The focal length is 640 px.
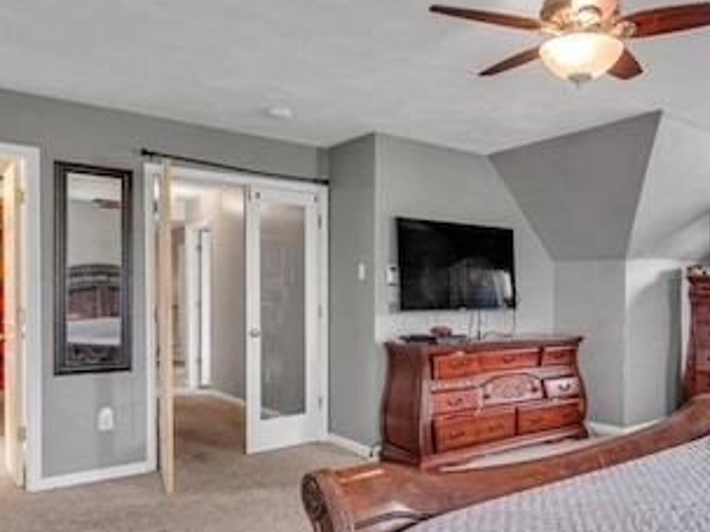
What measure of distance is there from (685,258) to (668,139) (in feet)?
6.29

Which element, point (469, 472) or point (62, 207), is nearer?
point (469, 472)

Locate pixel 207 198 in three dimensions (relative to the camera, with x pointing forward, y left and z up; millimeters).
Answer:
(7240, 1487, 729)

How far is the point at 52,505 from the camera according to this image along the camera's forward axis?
4.03 meters

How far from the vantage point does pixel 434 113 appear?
4.30 meters

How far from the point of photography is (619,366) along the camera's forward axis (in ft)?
17.1

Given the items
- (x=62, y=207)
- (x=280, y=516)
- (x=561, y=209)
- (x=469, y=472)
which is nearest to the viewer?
(x=469, y=472)

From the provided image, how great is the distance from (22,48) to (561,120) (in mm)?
3151

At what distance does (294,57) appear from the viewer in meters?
3.37

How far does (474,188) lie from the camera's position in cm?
537

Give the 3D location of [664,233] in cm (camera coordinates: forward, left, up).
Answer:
(518, -268, 29)

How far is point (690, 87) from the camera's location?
348cm

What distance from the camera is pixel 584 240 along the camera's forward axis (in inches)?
212

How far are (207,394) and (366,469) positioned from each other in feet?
20.3

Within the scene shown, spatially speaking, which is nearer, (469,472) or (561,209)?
(469,472)

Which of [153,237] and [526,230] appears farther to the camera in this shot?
[526,230]

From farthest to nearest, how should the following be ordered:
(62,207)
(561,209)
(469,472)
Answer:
(561,209) → (62,207) → (469,472)

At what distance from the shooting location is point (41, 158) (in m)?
4.38

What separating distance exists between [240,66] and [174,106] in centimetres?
101

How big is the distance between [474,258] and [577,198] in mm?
987

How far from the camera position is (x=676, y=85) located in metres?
3.46

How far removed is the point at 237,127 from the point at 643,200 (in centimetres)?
305

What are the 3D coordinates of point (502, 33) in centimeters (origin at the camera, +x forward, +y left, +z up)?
(291, -70, 108)
